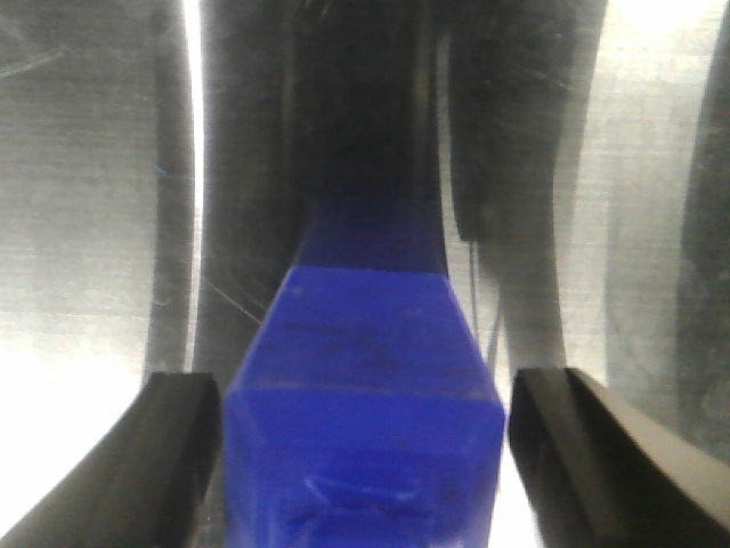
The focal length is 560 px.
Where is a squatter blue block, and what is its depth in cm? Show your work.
Position in the image: (366, 416)
Edges: (226, 407), (501, 407)
Apparent size = 501 - 226 = 275 px
Real size ~ 4.4 cm
Depth = focal length * real size / apparent size = 560 * 4.4 / 275 = 9.0 cm
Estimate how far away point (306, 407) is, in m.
0.089
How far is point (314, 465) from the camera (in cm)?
8.6
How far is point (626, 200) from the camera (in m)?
0.153
